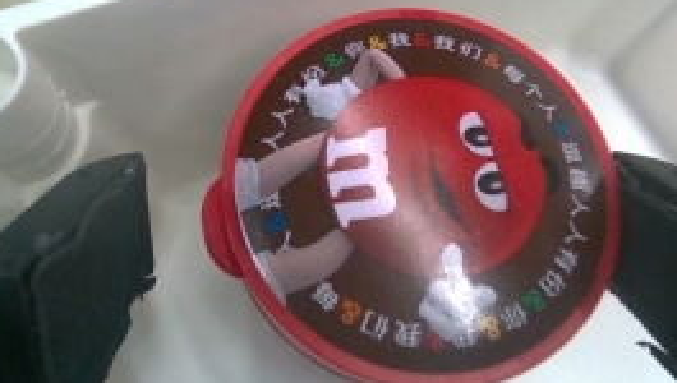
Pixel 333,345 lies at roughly 8 centimeters from the camera.
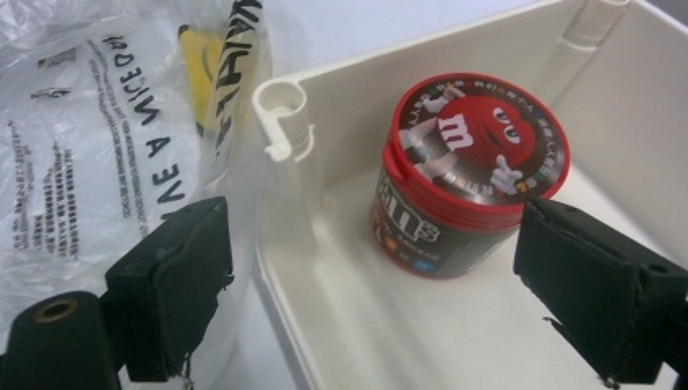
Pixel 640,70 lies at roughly 18 centimeters from the camera.
